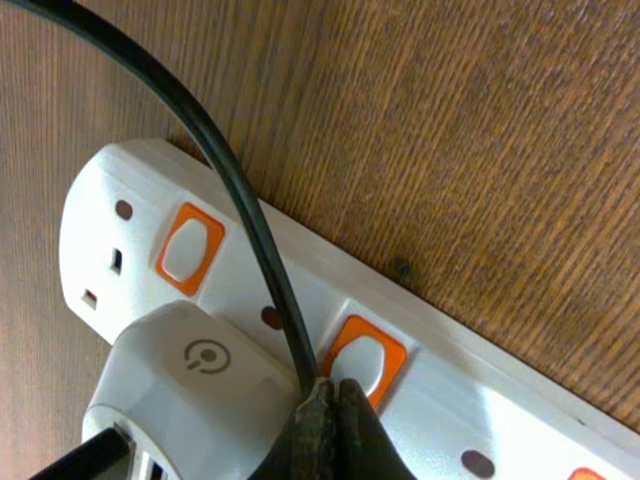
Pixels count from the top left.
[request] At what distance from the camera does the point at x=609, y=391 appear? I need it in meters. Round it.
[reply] 0.09 meters
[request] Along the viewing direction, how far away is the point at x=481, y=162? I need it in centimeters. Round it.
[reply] 10 centimeters
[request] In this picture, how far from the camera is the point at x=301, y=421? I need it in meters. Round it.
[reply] 0.07 meters
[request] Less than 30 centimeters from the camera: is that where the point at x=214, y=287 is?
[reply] yes
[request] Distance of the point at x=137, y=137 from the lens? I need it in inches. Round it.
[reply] 6 inches
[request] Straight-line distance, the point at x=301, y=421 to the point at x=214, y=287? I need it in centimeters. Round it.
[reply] 5 centimeters
